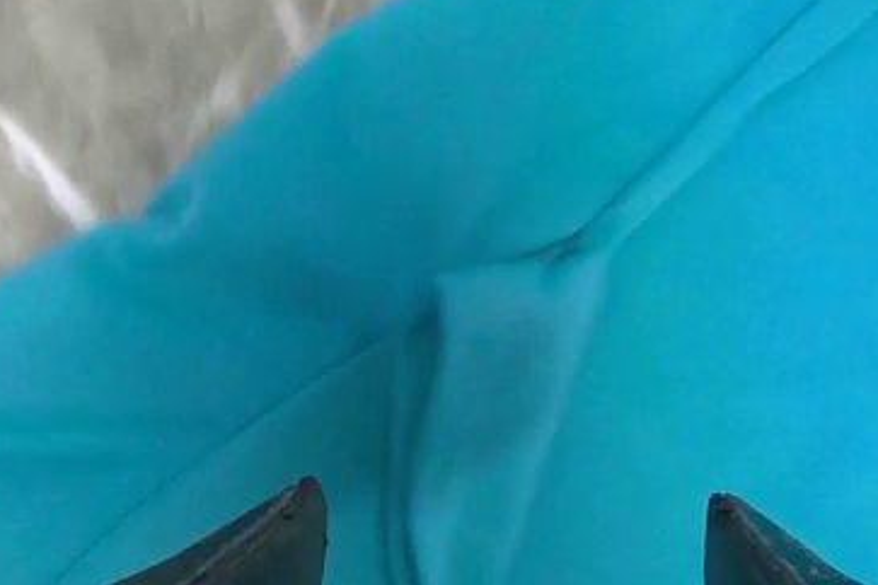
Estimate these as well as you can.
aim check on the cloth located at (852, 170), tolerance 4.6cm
No
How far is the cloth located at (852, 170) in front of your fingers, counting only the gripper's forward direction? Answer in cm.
Close to 15.2cm.
